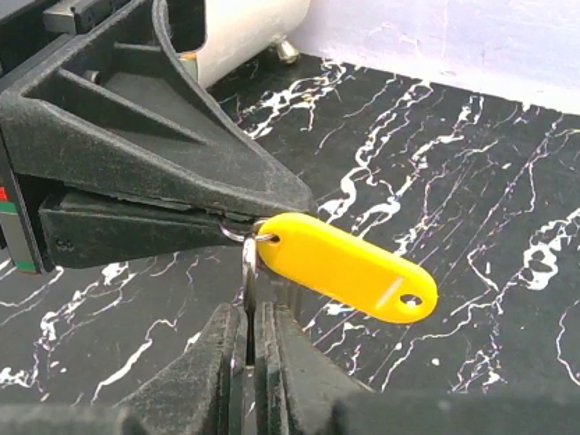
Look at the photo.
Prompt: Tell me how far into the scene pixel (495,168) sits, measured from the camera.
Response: Roughly 0.48 metres

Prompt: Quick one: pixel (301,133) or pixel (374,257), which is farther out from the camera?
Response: Pixel (301,133)

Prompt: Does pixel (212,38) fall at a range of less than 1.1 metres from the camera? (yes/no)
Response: Yes

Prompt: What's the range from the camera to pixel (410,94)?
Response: Roughly 0.58 metres

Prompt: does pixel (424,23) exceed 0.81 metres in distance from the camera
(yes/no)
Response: No

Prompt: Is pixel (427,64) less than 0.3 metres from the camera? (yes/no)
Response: No

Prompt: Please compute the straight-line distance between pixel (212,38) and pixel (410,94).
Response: Roughly 0.21 metres

